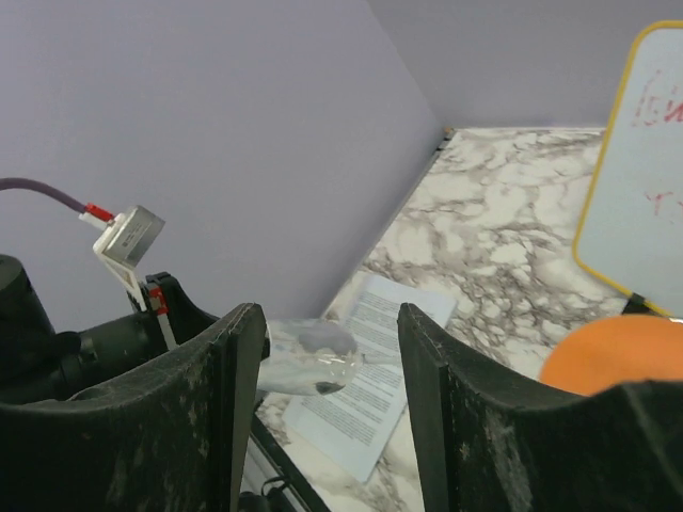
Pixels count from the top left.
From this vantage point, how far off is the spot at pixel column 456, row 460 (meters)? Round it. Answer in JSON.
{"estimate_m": 0.07}

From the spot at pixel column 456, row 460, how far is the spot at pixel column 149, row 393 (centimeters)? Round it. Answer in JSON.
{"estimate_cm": 5}

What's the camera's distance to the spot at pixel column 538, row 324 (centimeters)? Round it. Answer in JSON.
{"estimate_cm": 55}

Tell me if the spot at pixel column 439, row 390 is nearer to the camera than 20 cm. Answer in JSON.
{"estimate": true}

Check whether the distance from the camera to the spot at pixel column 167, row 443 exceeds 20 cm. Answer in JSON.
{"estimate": false}

